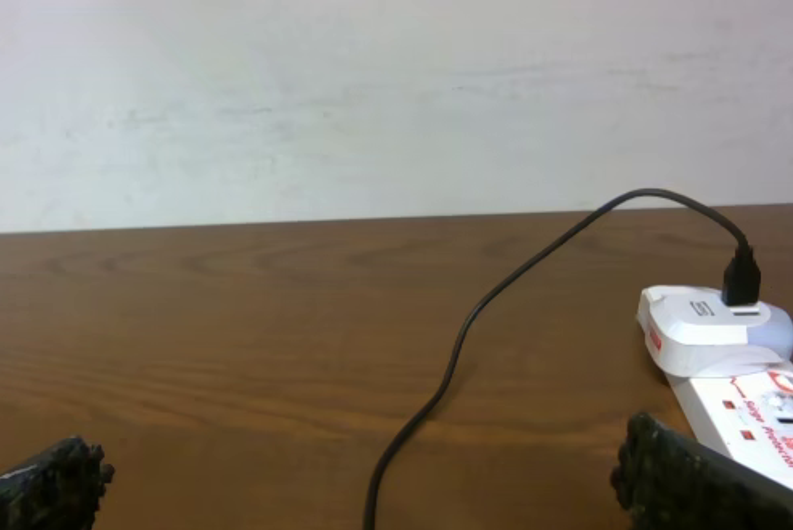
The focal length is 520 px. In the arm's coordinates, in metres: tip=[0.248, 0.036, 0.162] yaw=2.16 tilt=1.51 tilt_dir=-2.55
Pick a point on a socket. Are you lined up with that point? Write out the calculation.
Socket: at (760, 387)
Going straight down, the gripper lands: below the picture
Gap right in the picture ≈ 0.215 m
Gap up in the picture ≈ 0.163 m
Picture right, in the arm's axes = (cos(yaw), sin(yaw)) = (cos(2.16), sin(2.16)) = (-0.556, 0.831)
Picture up, in the arm's axes = (-sin(yaw), cos(yaw)) = (-0.831, -0.556)
Move = gap right · picture right + gap up · picture up = 0.215 · (-0.556, 0.831) + 0.163 · (-0.831, -0.556) = (-0.255, 0.088) m
New position = tip + move = (0.248, 0.036) + (-0.255, 0.088) = (-0.007, 0.124) m
Distance to move = √((-0.255)² + 0.088²) = 0.270 m
Lined up (within 0.02 m)? 0.270 ≥ 0.02, so no
